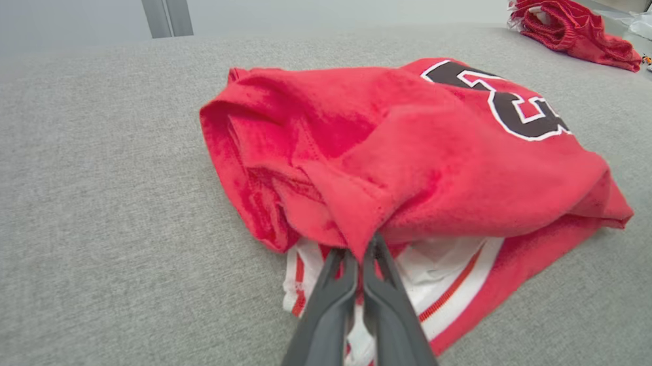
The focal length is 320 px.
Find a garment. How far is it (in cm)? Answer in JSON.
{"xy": [417, 152], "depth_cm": 11.7}
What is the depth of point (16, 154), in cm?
17.2
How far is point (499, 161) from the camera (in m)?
0.124
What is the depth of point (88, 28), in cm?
52.2
